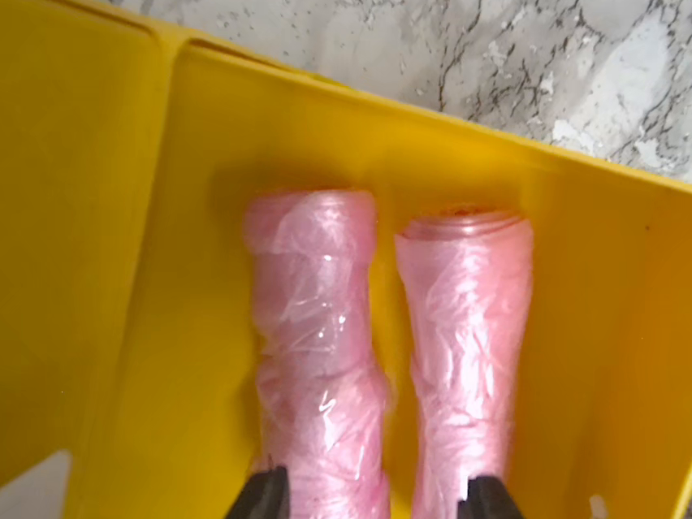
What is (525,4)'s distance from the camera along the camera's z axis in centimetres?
22.0

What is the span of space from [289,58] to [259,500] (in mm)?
207

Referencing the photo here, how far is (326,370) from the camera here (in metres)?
0.157

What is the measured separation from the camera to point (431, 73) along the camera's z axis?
237mm

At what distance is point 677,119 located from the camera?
8.38 inches

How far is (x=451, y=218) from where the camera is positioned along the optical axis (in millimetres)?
148

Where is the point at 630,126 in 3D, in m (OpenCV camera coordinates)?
(0.119, -0.053, 0.218)

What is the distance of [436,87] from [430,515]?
0.159 metres

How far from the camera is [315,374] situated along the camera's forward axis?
0.157 m

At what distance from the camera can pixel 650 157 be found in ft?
0.718

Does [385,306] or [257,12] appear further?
[257,12]

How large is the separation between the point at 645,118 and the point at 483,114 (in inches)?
2.58

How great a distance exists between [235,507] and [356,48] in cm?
20.4

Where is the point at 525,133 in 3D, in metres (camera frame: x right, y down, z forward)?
(0.079, -0.052, 0.231)

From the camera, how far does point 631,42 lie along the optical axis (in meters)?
0.211

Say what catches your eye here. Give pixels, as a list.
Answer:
- drawer (633, 322)
